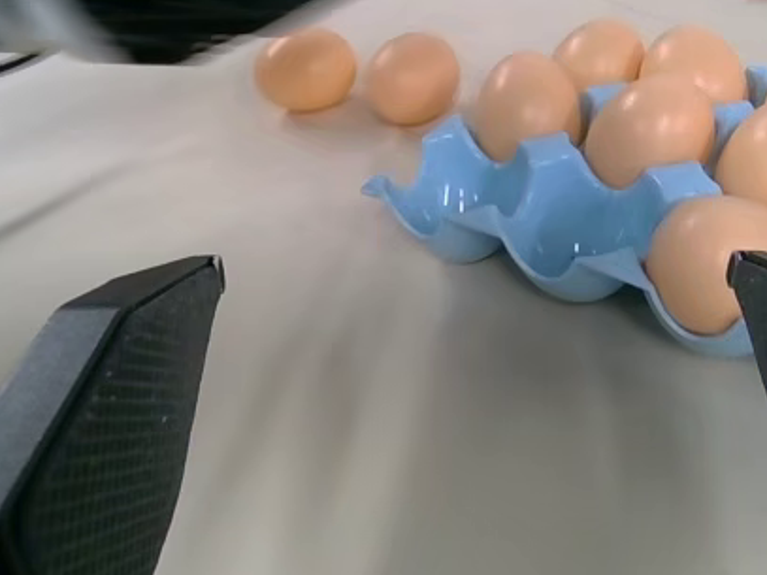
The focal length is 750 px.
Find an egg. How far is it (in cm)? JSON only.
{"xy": [692, 247], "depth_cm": 20.7}
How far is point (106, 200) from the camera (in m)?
0.327
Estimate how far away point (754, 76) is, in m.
0.295
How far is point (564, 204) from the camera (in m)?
0.256
